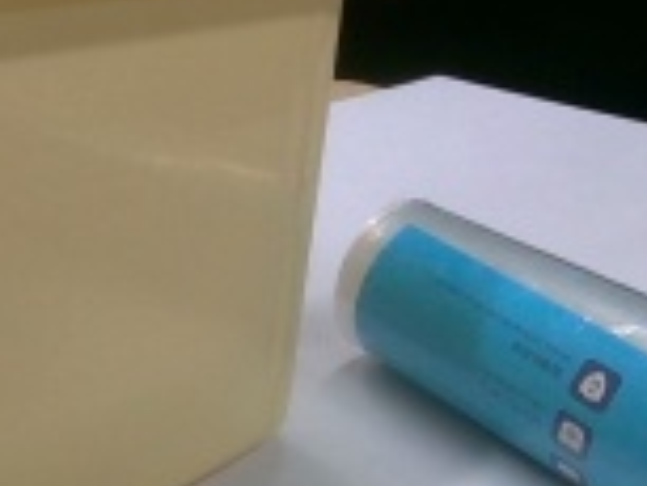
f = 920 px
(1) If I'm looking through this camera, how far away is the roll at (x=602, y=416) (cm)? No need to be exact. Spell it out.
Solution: twenty-six centimetres
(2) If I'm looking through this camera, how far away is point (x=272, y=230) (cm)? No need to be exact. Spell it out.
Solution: twenty-five centimetres
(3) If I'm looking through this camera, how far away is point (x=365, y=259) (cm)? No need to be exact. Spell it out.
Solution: thirty-two centimetres
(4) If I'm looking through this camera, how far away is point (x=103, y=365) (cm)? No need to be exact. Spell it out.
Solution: twenty-two centimetres
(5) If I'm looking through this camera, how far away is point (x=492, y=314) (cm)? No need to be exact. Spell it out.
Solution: twenty-eight centimetres
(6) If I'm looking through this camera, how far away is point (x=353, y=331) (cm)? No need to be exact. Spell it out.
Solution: thirty-three centimetres
